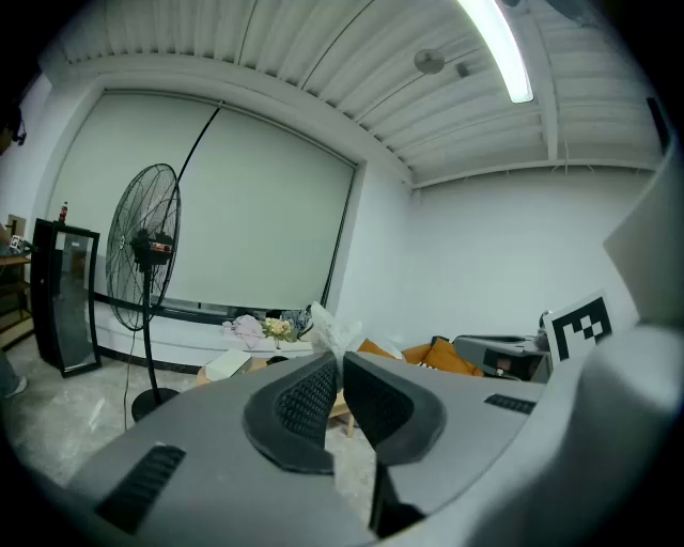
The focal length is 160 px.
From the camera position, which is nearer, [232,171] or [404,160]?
[232,171]

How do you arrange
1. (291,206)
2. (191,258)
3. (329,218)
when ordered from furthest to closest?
1. (329,218)
2. (291,206)
3. (191,258)

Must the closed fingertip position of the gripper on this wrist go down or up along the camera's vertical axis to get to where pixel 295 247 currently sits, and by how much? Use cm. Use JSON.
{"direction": "up", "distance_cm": 31.9}

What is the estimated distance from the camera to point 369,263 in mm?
1685

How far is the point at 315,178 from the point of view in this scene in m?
1.440

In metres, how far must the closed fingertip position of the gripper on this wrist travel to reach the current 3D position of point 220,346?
1.307

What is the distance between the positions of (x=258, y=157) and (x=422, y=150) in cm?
171.8

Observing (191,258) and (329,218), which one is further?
(329,218)

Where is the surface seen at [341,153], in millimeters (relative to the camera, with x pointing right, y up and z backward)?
(26, 1339, -1501)

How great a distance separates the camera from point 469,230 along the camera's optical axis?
4.551ft

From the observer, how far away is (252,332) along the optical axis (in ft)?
3.833

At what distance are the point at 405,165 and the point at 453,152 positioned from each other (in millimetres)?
626

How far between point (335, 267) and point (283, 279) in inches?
21.11

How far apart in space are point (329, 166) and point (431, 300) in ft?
6.003

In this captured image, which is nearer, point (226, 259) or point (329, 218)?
point (226, 259)

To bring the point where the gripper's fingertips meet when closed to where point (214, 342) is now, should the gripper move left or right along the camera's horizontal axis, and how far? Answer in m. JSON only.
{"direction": "left", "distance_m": 0.910}

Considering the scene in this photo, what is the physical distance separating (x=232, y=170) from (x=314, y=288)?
4.267 ft

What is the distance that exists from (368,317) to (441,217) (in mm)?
1465

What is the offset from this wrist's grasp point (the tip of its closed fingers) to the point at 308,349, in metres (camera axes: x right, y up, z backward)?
(-0.286, -0.615, -1.264)

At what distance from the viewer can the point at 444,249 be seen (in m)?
1.605

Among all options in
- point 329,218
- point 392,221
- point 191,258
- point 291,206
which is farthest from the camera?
point 392,221

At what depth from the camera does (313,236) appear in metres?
1.527

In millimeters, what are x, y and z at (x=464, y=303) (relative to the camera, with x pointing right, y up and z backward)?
(1246, -276, -1358)

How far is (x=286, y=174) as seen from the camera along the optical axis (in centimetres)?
127.8

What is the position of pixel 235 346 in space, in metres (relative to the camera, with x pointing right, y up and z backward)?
(-0.772, -0.527, -1.029)

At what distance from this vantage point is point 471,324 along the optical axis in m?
1.265

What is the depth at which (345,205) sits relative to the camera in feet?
5.518
